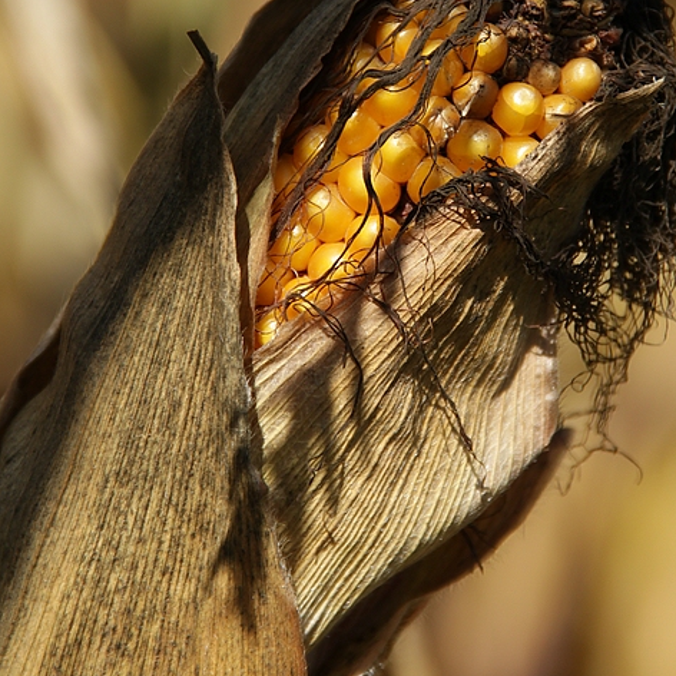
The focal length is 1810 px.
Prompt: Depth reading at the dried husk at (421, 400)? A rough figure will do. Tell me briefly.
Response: Seen from the camera, the dried husk at (421, 400) lies at a depth of 31cm.

